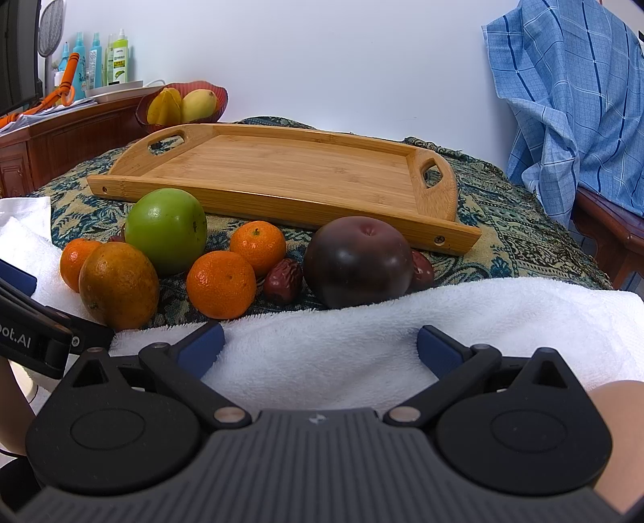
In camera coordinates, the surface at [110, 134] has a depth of 20.7 inches.
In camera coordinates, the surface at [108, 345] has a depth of 4.8 inches.
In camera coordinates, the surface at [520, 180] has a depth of 25.9 inches.
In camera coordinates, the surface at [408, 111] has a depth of 27.7 inches.
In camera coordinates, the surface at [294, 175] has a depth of 12.1 inches.
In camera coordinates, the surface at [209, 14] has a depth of 24.1 inches.
